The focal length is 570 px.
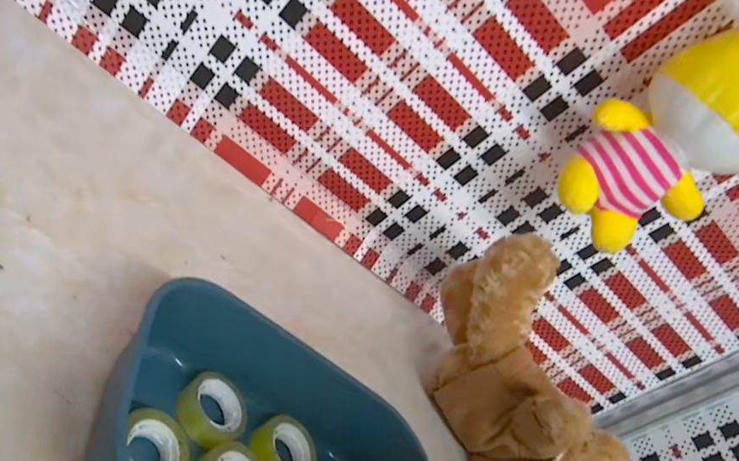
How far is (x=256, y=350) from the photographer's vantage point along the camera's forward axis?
14.92 inches

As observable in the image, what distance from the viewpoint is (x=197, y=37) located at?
0.560 meters

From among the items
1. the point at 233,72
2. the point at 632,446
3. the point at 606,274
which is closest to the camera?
the point at 233,72

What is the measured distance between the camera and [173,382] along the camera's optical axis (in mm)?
359

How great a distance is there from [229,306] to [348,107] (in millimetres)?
325

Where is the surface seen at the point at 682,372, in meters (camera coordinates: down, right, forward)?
(0.197, 0.425, 0.923)

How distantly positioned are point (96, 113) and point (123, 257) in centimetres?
14.5

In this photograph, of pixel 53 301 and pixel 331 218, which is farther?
pixel 331 218

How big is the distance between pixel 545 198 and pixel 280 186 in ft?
0.978

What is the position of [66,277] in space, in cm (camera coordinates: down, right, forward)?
(2.7, -19.5, 34.0)

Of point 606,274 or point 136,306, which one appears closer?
point 136,306

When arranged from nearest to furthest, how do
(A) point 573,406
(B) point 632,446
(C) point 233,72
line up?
(A) point 573,406 < (C) point 233,72 < (B) point 632,446

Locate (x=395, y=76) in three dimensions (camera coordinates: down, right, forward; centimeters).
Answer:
(-13.8, 1.8, 61.7)

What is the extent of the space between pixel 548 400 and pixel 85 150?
439 millimetres

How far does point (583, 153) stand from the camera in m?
0.611

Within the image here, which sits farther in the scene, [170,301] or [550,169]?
[550,169]

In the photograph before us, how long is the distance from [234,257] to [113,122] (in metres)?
0.152

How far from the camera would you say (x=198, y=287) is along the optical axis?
0.336 m

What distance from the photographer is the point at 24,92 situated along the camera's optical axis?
1.354 ft

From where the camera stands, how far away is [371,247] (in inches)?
29.32

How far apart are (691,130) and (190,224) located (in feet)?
1.377

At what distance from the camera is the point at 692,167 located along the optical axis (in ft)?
1.963

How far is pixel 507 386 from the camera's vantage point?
0.583 meters
